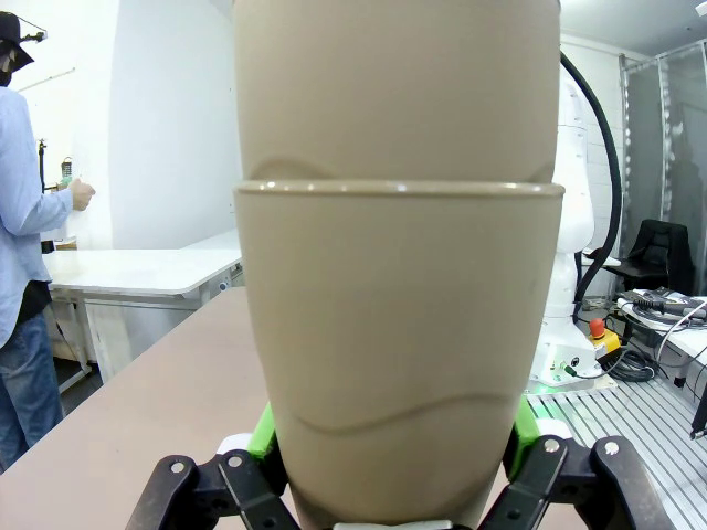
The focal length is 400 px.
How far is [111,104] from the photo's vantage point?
61.22 inches

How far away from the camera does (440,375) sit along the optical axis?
0.241 feet

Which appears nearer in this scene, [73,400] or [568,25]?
[73,400]

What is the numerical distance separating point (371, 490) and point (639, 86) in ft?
15.73

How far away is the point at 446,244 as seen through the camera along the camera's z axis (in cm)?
6.4

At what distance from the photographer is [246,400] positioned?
0.50m

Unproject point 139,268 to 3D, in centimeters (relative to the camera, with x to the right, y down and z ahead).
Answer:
(-74.1, -1.5, 125.0)

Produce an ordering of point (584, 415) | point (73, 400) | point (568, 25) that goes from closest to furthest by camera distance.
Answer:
point (584, 415) → point (73, 400) → point (568, 25)

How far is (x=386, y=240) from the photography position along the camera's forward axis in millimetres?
64

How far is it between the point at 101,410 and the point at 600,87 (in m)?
4.70

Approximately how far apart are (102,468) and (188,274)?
36.31 inches

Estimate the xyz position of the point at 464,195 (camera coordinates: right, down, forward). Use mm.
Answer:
(17, -12, 61)

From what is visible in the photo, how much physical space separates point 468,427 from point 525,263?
0.04 meters

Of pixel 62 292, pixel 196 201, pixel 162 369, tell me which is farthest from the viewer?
pixel 196 201

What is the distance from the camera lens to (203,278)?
1.14 meters

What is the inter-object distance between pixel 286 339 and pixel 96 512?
0.36 metres

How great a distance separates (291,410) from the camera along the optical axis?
0.279ft

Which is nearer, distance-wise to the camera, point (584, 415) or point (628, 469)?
point (628, 469)

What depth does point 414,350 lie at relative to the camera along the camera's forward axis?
7.1cm

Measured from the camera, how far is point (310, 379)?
7.8 centimetres

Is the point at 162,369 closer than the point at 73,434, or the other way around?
the point at 73,434

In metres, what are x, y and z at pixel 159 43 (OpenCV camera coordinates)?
(-1.137, -1.339, 1.877)

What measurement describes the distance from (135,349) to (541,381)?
190.6cm
